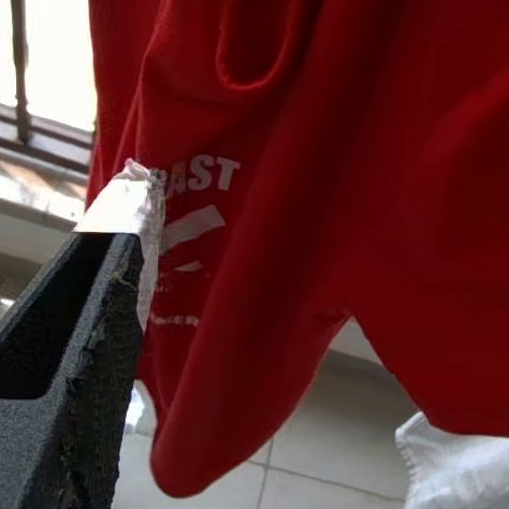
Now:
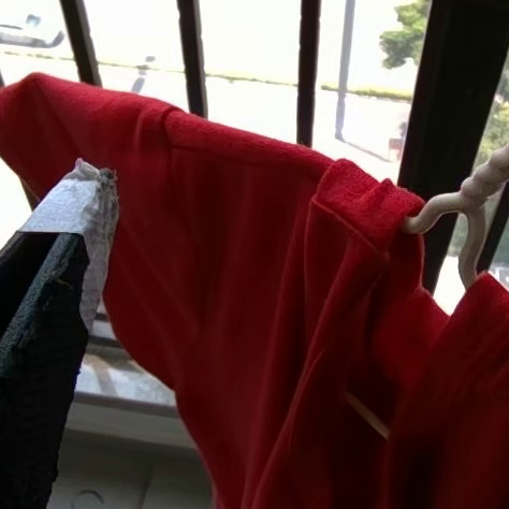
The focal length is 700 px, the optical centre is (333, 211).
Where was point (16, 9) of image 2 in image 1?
out of view
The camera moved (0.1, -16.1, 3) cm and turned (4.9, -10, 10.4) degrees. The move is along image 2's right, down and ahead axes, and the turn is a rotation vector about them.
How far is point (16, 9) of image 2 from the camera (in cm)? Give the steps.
Same point in image 1: out of view, so can't triangulate
Estimated depth ≈ 76.2 cm
